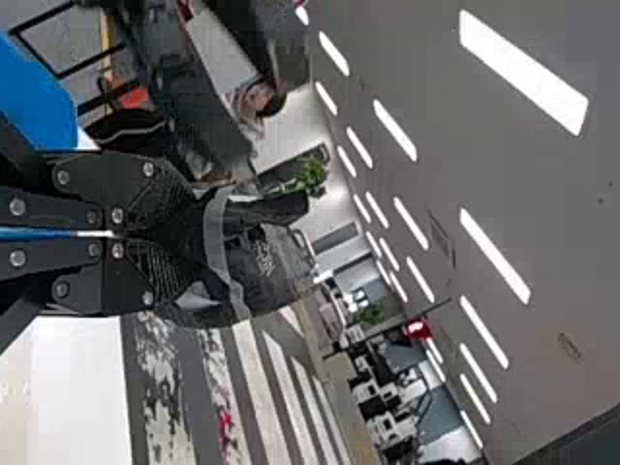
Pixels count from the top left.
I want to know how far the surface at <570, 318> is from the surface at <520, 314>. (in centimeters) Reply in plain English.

The real-world distance between the surface at <570, 318> and the surface at <520, 314> is approximately 109cm.

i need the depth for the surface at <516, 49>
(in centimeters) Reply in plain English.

The z-distance from the camera to the surface at <516, 49> is 262cm.

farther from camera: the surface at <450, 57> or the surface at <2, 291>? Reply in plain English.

Between the surface at <450, 57> and the surface at <2, 291>, the more distant from the lens is the surface at <450, 57>.

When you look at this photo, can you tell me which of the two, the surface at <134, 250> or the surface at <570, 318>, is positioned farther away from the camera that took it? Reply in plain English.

Looking at the surface at <134, 250> and the surface at <570, 318>, the one further back is the surface at <570, 318>.

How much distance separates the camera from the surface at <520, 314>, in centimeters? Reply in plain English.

The surface at <520, 314> appears at a camera distance of 472cm.

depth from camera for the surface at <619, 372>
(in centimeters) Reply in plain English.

Along the camera's viewing axis, the surface at <619, 372> is 326cm out.

